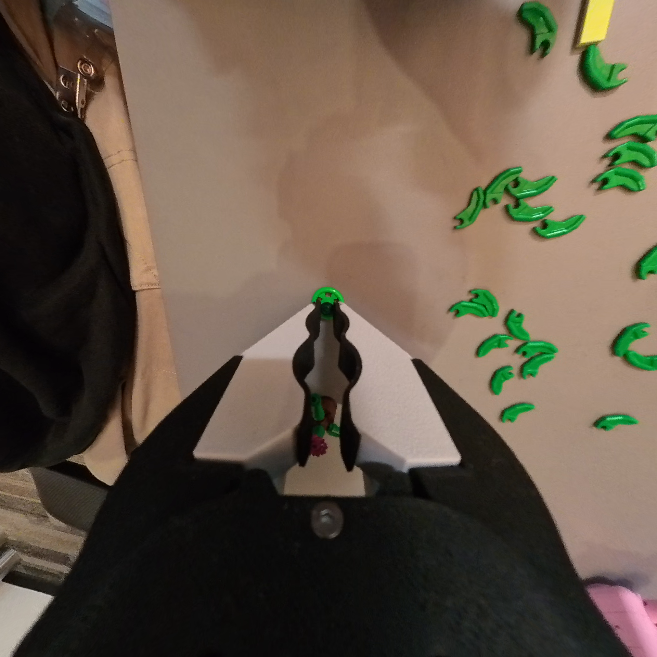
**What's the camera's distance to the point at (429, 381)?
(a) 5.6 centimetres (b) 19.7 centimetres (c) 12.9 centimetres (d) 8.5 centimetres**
(d) 8.5 centimetres

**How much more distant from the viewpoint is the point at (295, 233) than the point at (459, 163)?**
2.4 centimetres

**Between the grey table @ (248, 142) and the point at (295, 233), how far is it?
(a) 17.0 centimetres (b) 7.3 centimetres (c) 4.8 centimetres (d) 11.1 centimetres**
(c) 4.8 centimetres

